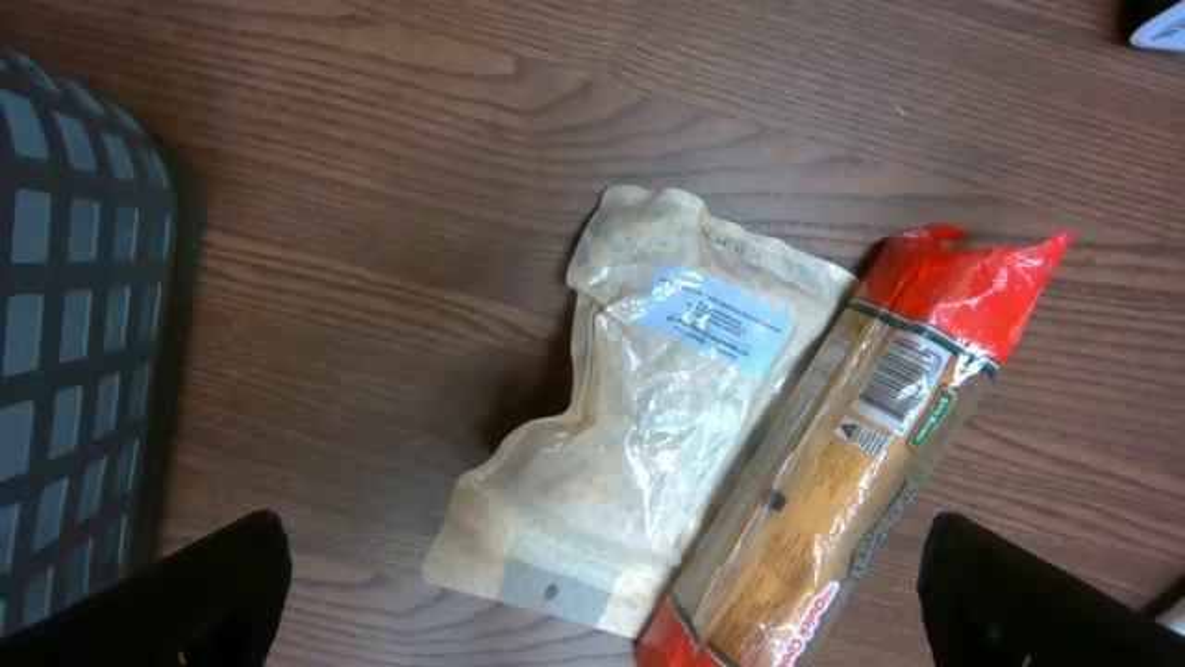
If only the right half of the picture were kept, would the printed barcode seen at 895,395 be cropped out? No
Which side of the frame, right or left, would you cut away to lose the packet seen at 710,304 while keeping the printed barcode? Left
